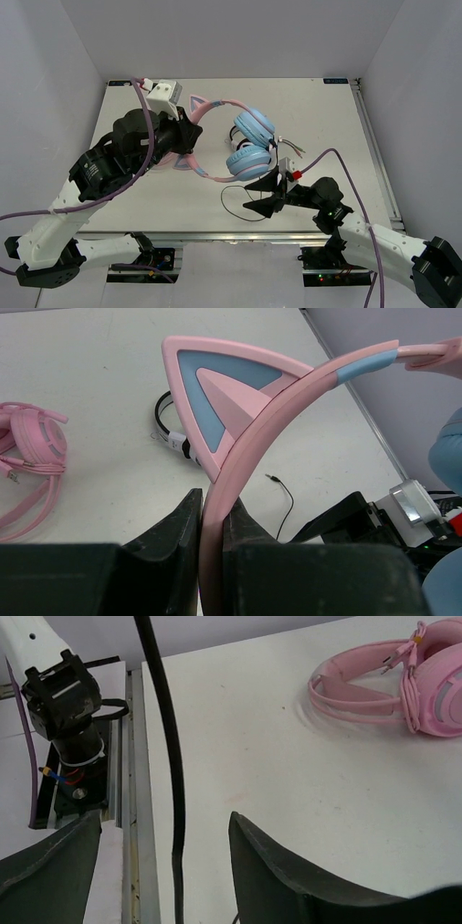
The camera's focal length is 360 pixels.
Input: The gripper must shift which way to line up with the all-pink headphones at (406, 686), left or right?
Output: right
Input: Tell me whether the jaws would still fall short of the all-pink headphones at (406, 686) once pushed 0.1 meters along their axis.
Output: yep
